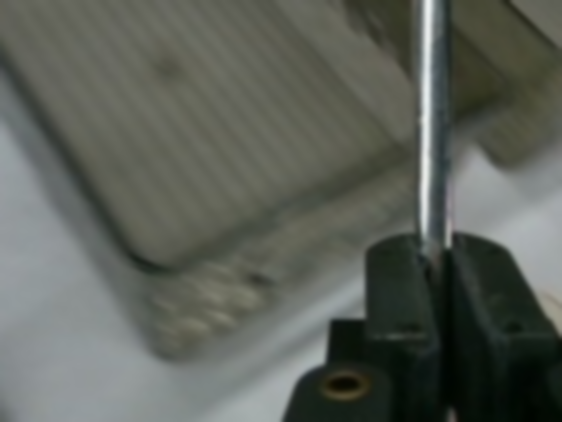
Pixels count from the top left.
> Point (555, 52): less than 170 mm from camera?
No
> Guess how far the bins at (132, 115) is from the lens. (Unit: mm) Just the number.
296
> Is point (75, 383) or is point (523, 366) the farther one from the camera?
point (75, 383)
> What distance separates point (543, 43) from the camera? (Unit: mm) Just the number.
248
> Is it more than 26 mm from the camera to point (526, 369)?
Yes
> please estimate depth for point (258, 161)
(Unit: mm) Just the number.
289
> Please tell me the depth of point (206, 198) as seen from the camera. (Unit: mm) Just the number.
275
